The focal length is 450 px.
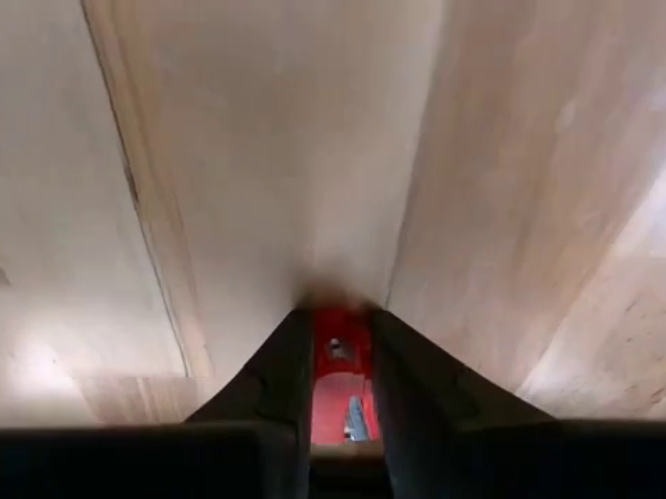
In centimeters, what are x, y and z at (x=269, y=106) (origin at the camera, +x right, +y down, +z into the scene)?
(-1.0, -2.2, 6.9)

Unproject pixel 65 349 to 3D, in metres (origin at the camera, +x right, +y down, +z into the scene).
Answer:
(-0.068, 0.025, 0.109)

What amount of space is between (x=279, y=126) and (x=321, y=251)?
0.088ft

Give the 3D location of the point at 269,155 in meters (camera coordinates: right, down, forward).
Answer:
(-0.011, -0.016, 0.074)

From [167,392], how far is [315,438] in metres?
0.045

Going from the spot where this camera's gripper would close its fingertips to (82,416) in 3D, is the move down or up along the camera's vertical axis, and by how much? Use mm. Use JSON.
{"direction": "down", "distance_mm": 33}

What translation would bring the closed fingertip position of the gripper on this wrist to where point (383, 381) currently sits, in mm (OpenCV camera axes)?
(7, 7, -23)

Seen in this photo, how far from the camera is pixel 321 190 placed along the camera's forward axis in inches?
3.10

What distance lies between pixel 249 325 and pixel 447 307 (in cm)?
4.5

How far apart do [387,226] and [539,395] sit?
0.244ft

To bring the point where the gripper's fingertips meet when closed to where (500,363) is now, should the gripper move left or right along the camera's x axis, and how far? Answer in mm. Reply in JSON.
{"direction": "right", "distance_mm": 38}

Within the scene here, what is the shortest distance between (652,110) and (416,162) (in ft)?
0.120

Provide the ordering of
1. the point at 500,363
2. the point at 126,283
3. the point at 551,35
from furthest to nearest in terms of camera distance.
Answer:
the point at 500,363 > the point at 126,283 > the point at 551,35

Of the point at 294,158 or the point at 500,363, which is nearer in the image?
the point at 294,158

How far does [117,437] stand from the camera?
0.111 ft

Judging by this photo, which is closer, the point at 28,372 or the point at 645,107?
the point at 645,107

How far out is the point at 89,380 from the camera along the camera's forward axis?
11.8 cm

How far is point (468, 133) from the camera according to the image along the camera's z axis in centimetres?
7.3

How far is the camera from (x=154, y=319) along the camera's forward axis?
0.101 metres

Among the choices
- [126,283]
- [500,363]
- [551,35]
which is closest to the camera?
[551,35]

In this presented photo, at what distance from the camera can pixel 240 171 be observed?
76 mm

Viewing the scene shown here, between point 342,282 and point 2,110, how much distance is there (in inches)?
2.68

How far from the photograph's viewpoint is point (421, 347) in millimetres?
84

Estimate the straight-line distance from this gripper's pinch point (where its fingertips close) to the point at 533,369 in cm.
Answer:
4.9

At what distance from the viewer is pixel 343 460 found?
15.4 cm

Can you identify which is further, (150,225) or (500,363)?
(500,363)

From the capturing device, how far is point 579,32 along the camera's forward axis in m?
0.065
